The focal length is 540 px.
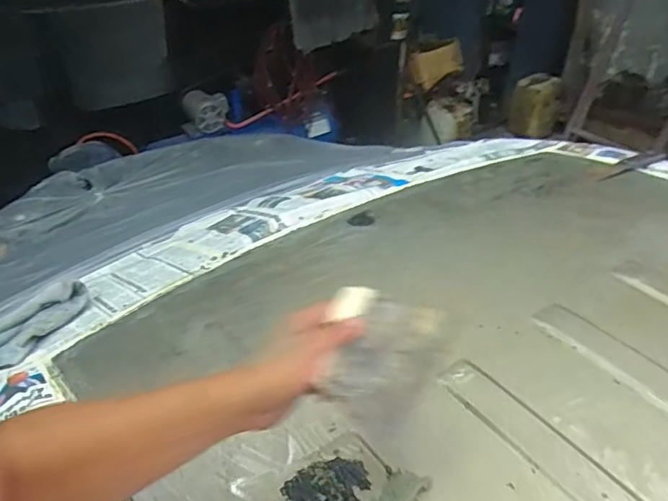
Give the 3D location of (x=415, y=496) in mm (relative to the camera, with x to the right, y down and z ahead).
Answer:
(72, 218, 472)

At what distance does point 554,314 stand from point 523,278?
0.077 meters

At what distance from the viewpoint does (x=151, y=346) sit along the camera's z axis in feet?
2.295

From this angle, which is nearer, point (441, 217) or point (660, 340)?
point (660, 340)

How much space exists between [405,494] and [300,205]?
0.641 m

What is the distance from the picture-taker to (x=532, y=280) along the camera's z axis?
2.332 feet

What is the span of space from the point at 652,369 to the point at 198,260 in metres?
0.657

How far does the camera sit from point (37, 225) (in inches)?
71.44

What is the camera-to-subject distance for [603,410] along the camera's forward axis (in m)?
0.536

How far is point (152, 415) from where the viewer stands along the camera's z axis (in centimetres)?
40.3

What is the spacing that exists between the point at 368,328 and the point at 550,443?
0.673ft

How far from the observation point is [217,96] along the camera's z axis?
278.7 centimetres

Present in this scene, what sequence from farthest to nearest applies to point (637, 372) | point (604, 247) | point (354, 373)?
point (604, 247) → point (637, 372) → point (354, 373)

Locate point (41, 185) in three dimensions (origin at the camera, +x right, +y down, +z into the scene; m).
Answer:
(-1.162, -0.258, 2.081)

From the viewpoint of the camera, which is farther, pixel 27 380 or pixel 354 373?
pixel 27 380

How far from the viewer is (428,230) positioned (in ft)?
2.791

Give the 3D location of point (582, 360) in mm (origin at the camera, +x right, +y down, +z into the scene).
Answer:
(268, 120, 593)

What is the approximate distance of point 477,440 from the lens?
508 mm

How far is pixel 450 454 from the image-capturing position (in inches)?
19.62

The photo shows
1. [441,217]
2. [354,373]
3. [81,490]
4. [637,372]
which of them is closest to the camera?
[81,490]

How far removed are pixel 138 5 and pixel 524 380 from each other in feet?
7.473

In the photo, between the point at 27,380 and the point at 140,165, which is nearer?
the point at 27,380

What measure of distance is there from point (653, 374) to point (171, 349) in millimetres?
557
